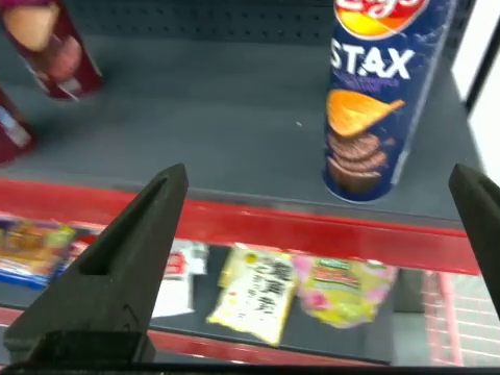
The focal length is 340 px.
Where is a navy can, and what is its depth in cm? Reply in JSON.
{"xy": [390, 31], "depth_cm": 18.9}
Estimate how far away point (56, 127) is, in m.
0.365
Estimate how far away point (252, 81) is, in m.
0.428
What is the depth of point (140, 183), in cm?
30.6
